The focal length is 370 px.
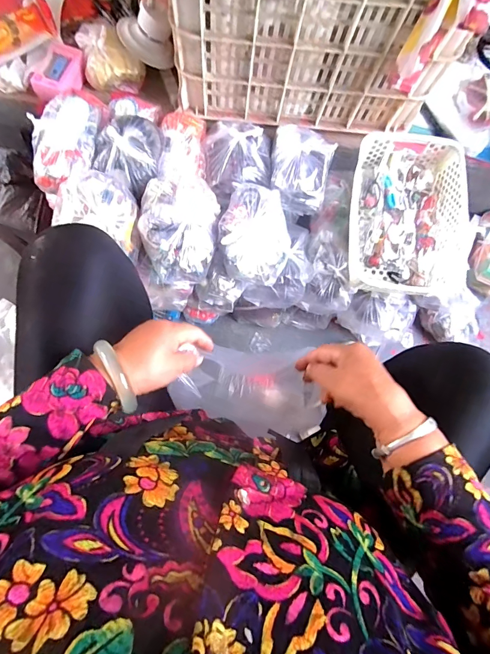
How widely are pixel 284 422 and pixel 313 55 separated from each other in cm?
61.8

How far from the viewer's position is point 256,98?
2.306 feet

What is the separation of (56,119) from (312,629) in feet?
2.534

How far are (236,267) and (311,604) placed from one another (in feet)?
1.693

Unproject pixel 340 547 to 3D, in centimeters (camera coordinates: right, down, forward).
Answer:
(5.9, 13.5, 23.1)

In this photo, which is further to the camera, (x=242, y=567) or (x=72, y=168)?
(x=72, y=168)

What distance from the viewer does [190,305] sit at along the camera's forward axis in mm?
788

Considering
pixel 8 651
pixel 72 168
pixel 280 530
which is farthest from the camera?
pixel 72 168

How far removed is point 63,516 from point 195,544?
2.97 inches

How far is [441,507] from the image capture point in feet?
1.009

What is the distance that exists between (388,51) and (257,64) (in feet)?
0.706

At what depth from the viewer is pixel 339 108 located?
721 millimetres

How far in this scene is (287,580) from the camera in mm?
200

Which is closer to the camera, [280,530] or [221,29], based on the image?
[280,530]

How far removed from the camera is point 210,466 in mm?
272

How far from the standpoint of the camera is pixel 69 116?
641mm

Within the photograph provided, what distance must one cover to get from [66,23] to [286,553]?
1.030m

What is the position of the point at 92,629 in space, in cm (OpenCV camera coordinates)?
(-6.4, 12.6, 15.7)

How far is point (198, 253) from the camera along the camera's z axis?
632mm

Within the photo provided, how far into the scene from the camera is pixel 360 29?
1.839 ft

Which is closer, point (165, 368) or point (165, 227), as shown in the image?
point (165, 368)

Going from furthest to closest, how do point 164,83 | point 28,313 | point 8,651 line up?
point 164,83 > point 28,313 > point 8,651

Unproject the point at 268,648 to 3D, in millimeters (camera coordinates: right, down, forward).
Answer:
(10, 143, 167)
